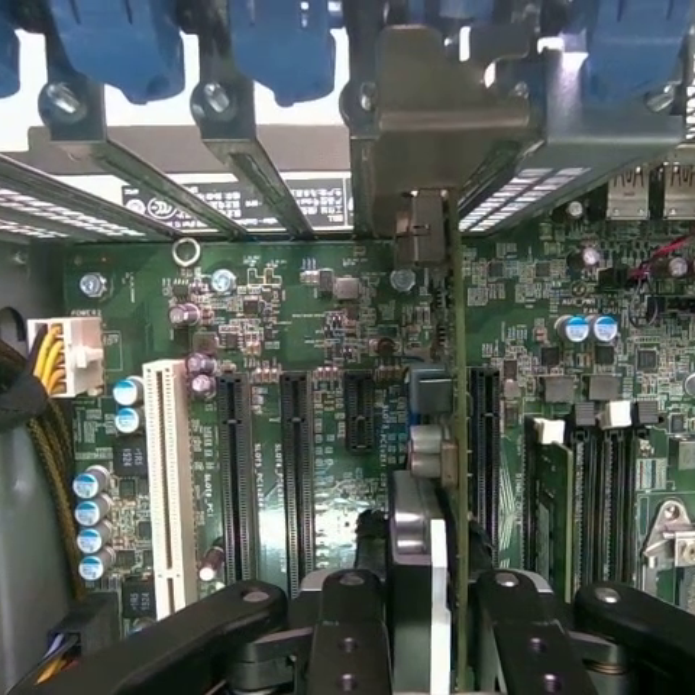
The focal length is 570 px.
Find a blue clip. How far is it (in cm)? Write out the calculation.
Location: (284, 44)
Edges: (233, 53), (335, 53)
Size in pixels = 335 − 233 = 102 px
Physical size ≈ 1.2 cm
Distance = focal length × physical size ÷ size in pixels = 570 × 1.2 ÷ 102 = 6.7 cm
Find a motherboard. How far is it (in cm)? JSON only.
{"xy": [329, 303], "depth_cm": 18.7}
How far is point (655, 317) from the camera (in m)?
0.189
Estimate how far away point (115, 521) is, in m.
0.188
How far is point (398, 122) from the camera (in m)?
0.080
